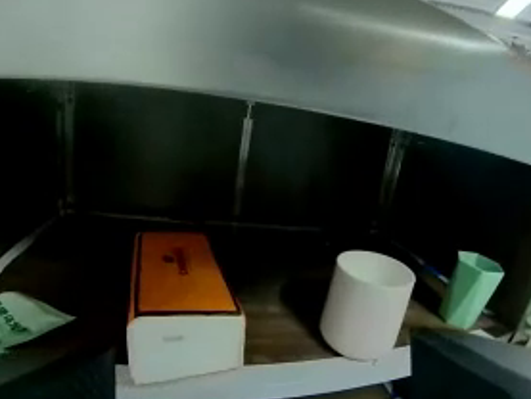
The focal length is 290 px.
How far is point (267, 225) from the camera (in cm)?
63.0
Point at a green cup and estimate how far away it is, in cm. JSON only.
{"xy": [476, 279], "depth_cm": 31.4}
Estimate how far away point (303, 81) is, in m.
0.135
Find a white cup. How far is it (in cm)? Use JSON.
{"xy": [372, 284], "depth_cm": 25.4}
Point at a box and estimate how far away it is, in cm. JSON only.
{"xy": [184, 319], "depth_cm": 19.8}
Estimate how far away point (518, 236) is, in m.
0.353
